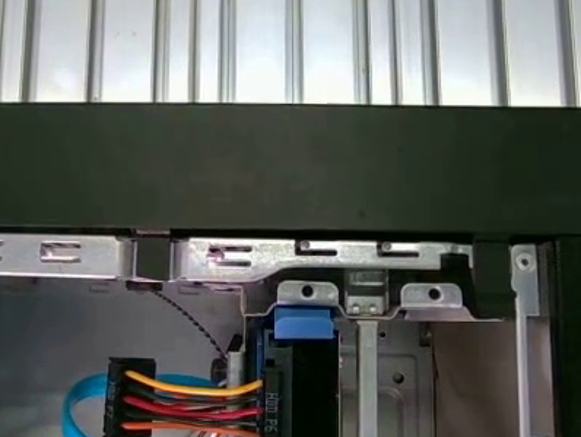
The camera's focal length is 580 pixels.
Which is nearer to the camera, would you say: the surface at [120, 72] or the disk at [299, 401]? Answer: disk at [299, 401]
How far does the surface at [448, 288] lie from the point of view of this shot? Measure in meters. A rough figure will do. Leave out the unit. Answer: 0.17
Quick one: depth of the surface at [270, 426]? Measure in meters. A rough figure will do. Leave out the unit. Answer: 0.16
